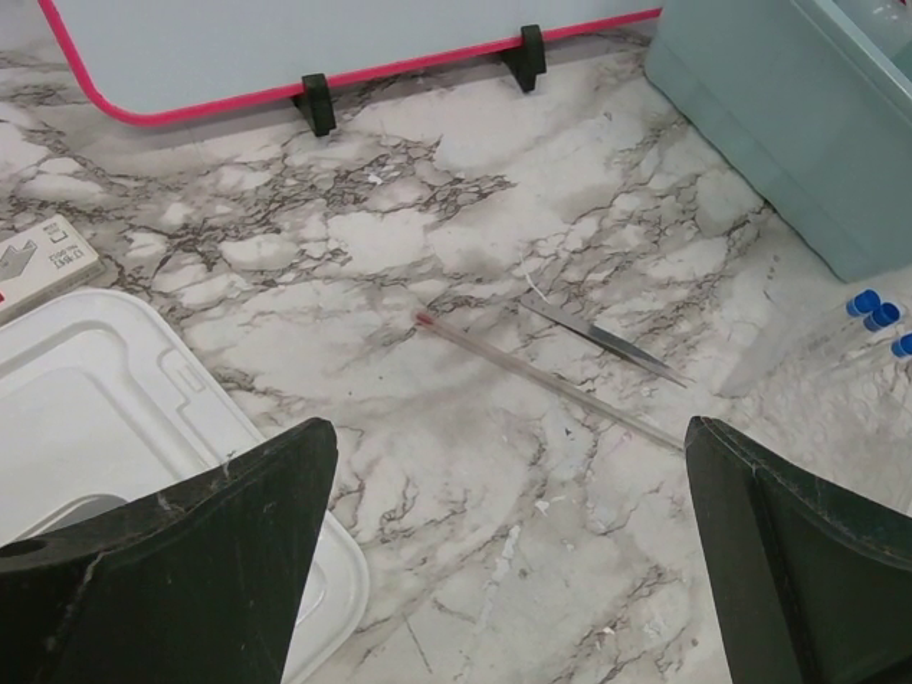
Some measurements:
Query: Which vertical rule-of-thirds line is the teal bin located at (904, 157) nearer to: left or right?
Result: right
Query: If this photo were placed immediately to the right of another photo, would the white lid be closer to the join than to this photo's outer edge?
Result: yes
